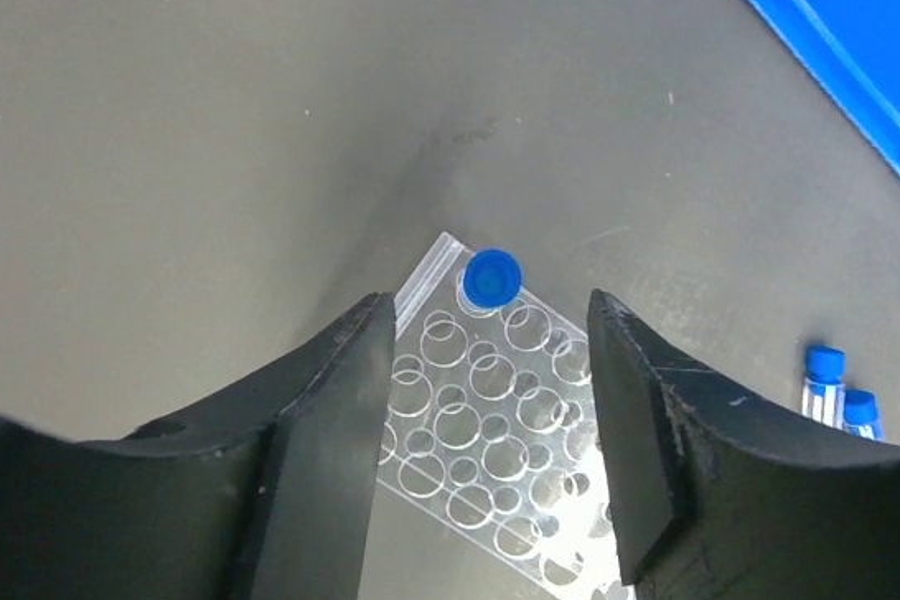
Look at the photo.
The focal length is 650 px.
Operator: If the blue-capped test tube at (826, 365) stays put, which way does the blue cap at (493, 279) go to reach it, right or left?
Robot: Right.
Operator: i need to know: does the blue cap at (493, 279) go farther from the camera or closer to the camera when it's moved to the blue-capped test tube?
Robot: Farther.
